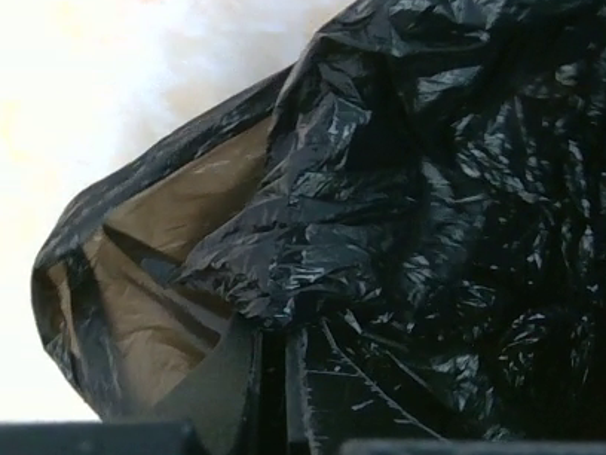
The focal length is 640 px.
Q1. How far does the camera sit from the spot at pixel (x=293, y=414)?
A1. The spot at pixel (x=293, y=414) has a depth from the camera of 8.2cm.

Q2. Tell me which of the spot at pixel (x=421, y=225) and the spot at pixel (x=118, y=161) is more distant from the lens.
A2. Of the two, the spot at pixel (x=421, y=225) and the spot at pixel (x=118, y=161), the farther is the spot at pixel (x=118, y=161).

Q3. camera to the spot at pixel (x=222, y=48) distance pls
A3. From where the picture was taken, the spot at pixel (x=222, y=48) is about 36.7cm away.

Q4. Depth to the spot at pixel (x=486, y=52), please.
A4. The estimated depth of the spot at pixel (x=486, y=52) from the camera is 13.0cm.

